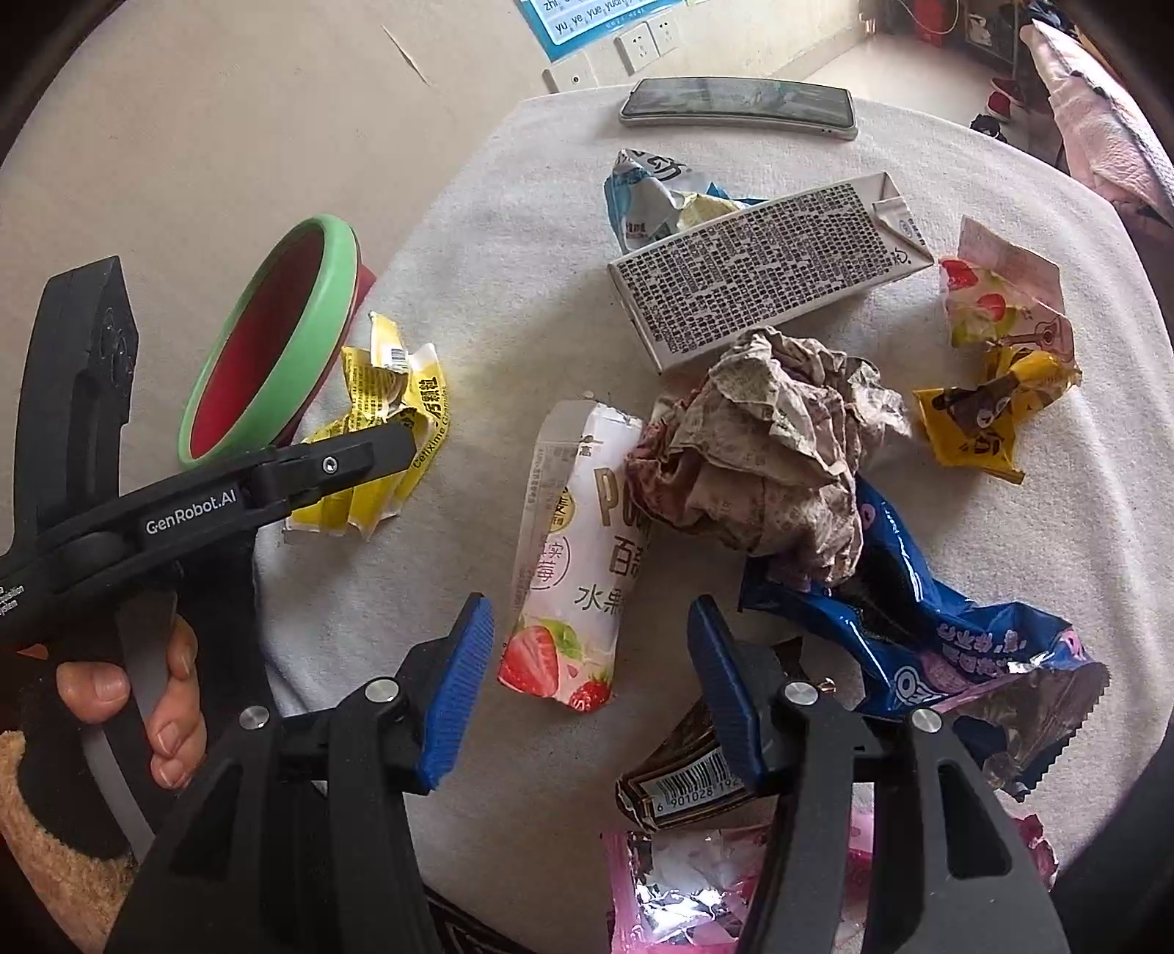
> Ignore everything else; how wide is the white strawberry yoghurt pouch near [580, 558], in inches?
1.5 inches
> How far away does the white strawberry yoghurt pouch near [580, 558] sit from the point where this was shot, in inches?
4.8 inches
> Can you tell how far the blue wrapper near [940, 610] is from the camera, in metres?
0.093 metres
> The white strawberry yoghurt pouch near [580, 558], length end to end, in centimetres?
8.5 centimetres
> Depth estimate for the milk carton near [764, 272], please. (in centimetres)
11.5 centimetres
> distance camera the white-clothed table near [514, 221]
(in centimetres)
23.4 centimetres
